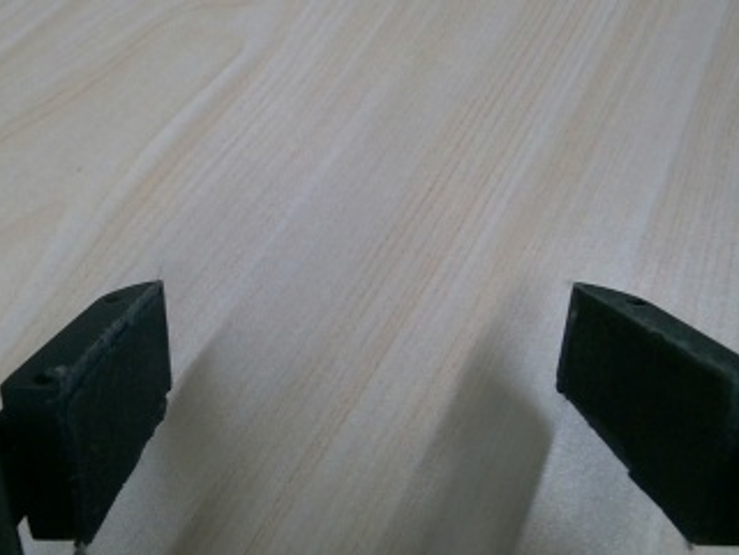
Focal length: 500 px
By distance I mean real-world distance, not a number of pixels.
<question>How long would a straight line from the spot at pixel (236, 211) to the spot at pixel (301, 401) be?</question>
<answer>around 5.0 cm</answer>
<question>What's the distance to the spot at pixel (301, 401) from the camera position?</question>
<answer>around 10.7 cm</answer>
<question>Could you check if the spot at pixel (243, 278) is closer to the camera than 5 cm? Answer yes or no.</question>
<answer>no</answer>
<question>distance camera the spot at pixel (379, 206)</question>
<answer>around 12.9 cm</answer>
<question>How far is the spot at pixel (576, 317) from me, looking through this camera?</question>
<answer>around 9.2 cm</answer>
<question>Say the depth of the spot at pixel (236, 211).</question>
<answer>around 12.5 cm</answer>
